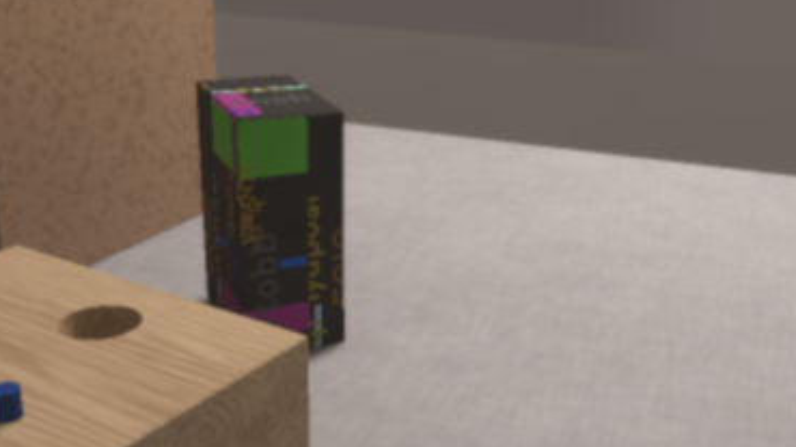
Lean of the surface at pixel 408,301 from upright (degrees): 90 deg
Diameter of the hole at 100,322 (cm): 2.0 cm
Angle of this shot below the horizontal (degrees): 20 deg
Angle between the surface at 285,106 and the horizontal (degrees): 2 deg
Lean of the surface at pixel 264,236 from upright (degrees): 0 deg
